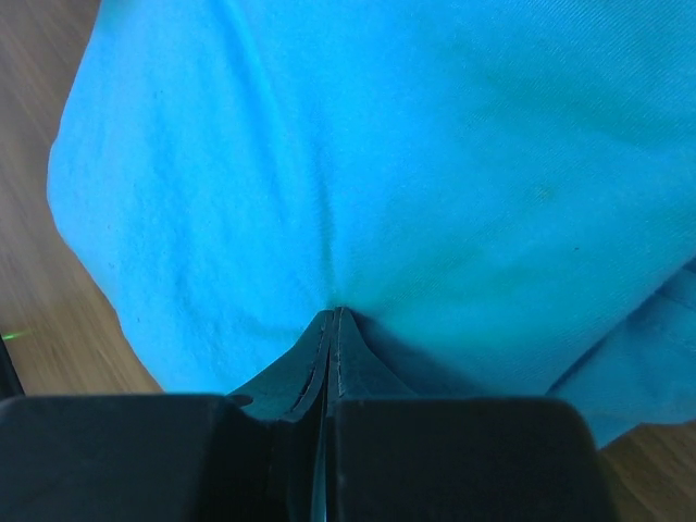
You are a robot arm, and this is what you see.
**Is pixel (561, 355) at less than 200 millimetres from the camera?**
Yes

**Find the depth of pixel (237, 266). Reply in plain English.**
Roughly 161 millimetres from the viewpoint.

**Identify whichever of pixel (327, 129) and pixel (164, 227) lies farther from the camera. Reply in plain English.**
Pixel (164, 227) lies farther out.

